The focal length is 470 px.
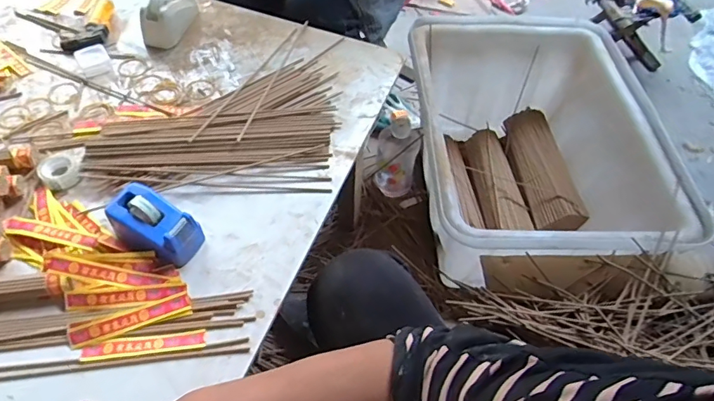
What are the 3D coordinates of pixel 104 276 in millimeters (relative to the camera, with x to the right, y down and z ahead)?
(-275, 83, 499)

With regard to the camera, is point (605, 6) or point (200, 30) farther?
point (605, 6)

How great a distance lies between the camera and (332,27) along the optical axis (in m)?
0.837

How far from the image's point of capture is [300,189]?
611 millimetres

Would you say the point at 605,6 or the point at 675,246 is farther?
the point at 605,6

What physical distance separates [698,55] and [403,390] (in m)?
1.650

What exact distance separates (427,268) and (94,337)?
69.2 centimetres

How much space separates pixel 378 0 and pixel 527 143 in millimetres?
457

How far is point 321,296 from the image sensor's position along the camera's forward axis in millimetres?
524

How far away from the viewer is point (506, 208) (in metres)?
1.049

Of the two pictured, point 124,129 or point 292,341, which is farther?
point 292,341

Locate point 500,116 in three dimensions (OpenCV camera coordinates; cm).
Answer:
(35.2, -20.5, 120.0)

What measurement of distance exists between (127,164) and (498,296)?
56.6 cm

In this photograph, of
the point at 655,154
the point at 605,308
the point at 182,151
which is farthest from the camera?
the point at 655,154

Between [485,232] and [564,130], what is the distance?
1.637 feet

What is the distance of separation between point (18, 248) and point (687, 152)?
1.523 meters

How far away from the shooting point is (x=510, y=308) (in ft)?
2.371

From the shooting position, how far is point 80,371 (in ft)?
1.480

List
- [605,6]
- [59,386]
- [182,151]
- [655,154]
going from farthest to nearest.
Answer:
[605,6], [655,154], [182,151], [59,386]

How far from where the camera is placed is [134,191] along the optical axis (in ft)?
1.733

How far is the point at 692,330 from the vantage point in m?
0.736

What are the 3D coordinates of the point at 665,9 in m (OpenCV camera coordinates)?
(0.823, -0.510, 1.335)

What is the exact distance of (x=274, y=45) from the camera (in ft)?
2.547
